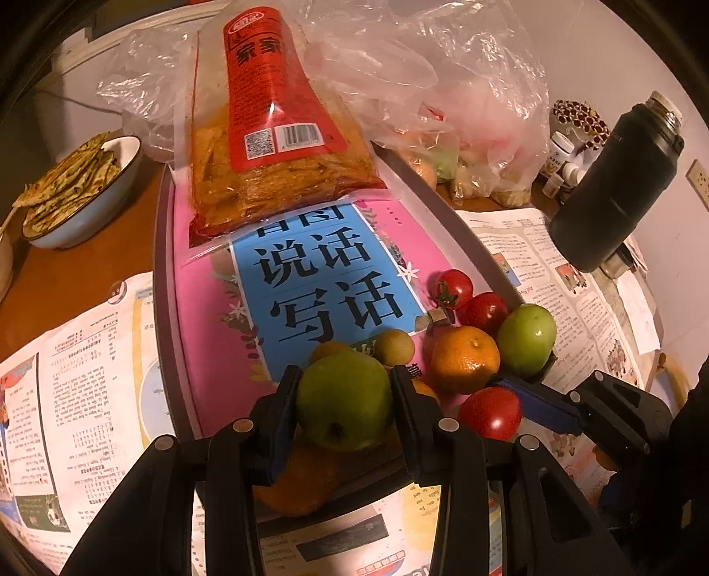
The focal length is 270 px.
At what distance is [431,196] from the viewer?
0.229m

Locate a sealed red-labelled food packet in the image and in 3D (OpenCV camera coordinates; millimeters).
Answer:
(275,132), at (-54, -125, 167)

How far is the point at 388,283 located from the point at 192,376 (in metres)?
0.146

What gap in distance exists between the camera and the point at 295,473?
0.094 meters

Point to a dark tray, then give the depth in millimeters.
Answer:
[160,265], 149 millimeters

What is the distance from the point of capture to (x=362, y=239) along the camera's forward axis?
0.709 ft

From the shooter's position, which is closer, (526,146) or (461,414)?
(461,414)

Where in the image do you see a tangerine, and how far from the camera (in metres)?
(465, 359), 0.139 metres

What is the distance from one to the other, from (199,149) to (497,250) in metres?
0.295

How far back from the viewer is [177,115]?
0.165m

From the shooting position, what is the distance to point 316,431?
0.092 m

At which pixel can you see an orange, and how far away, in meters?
(292, 483), 0.093 meters

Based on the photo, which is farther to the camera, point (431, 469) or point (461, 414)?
point (461, 414)

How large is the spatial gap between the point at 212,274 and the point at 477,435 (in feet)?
0.604

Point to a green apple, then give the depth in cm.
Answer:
[343, 406], 9.0 cm

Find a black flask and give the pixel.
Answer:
(621, 177)

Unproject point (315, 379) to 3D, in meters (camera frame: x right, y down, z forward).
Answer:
(-0.013, 0.028, 0.097)

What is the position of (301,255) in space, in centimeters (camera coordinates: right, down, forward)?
(-3.6, -3.5, 19.8)

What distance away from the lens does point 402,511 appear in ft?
0.414

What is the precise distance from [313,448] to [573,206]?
395 millimetres

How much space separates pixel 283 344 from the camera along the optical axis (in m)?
0.161

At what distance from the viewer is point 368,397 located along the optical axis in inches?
3.66

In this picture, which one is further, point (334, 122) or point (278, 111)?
point (334, 122)
